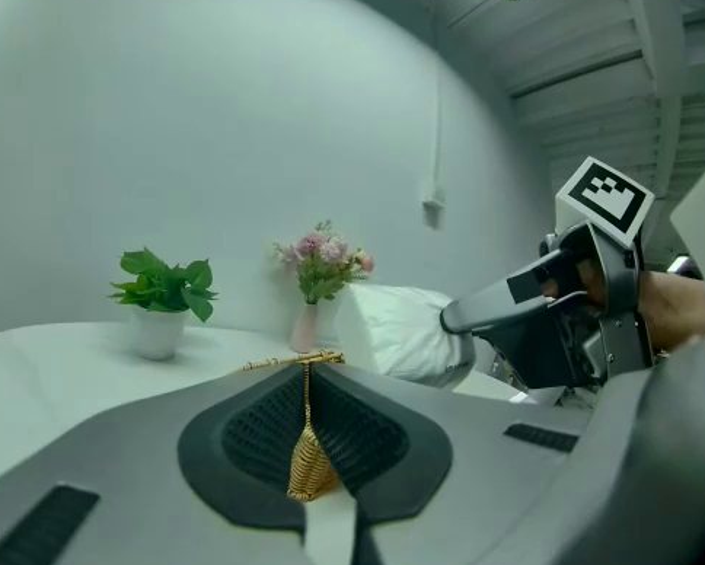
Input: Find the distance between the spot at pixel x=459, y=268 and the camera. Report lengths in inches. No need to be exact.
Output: 42 in.
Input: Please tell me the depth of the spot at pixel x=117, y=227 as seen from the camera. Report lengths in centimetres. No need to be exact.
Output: 34 cm.
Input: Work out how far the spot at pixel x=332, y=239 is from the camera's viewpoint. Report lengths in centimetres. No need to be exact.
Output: 48 cm.
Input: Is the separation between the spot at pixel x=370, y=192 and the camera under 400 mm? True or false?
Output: False.
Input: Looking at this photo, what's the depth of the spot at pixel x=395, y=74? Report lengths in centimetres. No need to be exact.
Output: 71 cm.
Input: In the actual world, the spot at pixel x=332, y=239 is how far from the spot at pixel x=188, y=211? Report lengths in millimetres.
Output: 375 mm.
